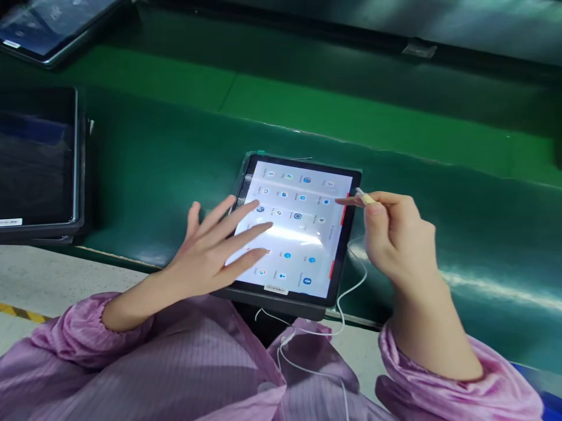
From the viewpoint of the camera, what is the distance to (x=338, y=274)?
0.897ft

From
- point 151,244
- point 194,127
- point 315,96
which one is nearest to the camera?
point 151,244

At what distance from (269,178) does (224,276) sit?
0.586 feet

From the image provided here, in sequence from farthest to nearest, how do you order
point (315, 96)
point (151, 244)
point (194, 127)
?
point (315, 96) > point (194, 127) > point (151, 244)

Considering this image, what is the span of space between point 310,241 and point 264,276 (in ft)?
0.28

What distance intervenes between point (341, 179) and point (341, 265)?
0.508ft

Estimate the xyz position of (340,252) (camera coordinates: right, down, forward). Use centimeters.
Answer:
(7.1, 7.5, 28.0)

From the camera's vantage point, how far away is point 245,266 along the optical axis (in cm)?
17.8

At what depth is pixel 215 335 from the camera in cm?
19.5

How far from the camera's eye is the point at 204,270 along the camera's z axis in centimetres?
16.3

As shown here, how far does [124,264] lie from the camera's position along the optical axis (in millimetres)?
216

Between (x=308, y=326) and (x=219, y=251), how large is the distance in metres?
0.32

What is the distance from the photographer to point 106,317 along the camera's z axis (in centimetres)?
15.6

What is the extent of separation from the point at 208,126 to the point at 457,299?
0.52 metres

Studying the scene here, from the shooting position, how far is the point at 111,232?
216 millimetres

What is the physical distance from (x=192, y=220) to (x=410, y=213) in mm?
219

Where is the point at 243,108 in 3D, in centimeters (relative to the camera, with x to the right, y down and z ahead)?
(-6.7, -23.9, 32.2)

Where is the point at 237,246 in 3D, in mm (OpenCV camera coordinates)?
(-43, 48, 181)

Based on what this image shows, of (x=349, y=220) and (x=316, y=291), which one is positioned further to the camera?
(x=349, y=220)

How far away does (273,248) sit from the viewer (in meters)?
0.25

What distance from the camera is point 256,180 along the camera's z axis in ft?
0.86

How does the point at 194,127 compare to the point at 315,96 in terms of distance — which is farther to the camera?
the point at 315,96
